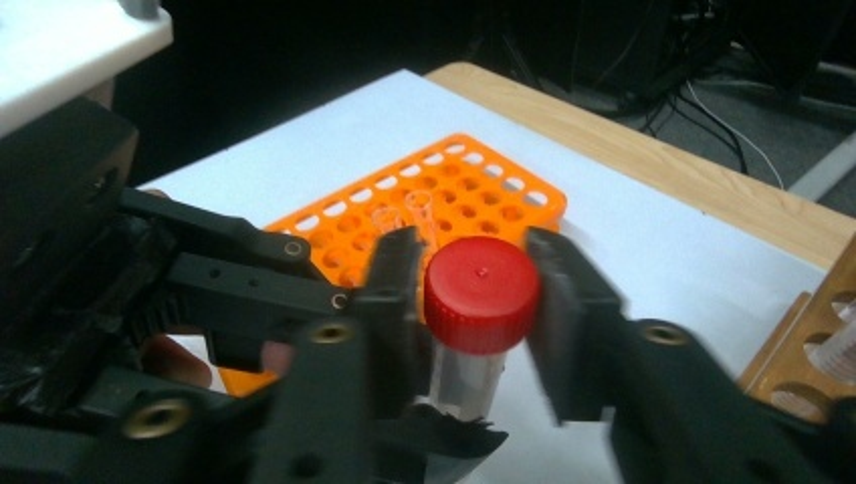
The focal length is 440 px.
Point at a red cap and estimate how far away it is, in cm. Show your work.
Position in the image: (483, 283)
Endpoints: (481, 236), (481, 353)
Apparent size = 353 - 236 = 117 px
Real size ≈ 2.3 cm
Depth = focal length × real size / apparent size = 440 × 2.3 / 117 = 8.6 cm
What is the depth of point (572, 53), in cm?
143.8
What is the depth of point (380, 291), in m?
0.075
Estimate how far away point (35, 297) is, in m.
0.096
